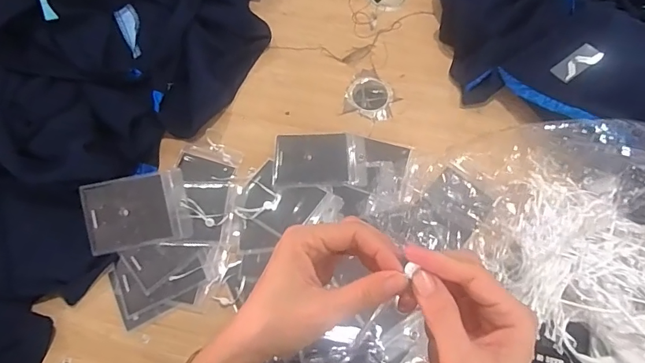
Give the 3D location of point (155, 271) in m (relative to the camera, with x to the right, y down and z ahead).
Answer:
(-0.207, 0.111, 0.551)

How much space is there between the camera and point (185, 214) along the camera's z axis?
570 millimetres

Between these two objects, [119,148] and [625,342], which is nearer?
[625,342]

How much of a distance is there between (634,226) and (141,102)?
628 millimetres

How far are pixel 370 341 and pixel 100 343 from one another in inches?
12.46

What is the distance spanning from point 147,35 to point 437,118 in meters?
0.425

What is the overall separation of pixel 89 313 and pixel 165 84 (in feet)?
1.002

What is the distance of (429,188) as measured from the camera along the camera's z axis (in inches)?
22.79

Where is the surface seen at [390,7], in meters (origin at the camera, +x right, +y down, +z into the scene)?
(0.112, -0.286, 0.714)

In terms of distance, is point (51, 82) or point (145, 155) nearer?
point (51, 82)

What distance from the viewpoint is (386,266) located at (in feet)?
0.927

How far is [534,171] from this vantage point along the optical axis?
0.551m

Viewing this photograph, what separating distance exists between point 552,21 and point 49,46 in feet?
2.152

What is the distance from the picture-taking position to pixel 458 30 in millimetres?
656

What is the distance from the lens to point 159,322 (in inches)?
21.31

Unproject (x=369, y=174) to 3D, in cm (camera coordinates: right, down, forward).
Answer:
(6.3, -1.0, 60.4)

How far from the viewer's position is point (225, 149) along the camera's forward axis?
24.36 inches

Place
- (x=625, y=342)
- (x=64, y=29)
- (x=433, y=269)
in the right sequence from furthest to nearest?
1. (x=64, y=29)
2. (x=625, y=342)
3. (x=433, y=269)

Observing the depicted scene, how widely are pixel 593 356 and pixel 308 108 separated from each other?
1.528 feet

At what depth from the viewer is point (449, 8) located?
0.666m

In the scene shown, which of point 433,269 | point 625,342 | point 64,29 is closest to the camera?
point 433,269

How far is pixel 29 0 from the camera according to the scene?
52.0 centimetres

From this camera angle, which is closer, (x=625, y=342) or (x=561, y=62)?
(x=625, y=342)
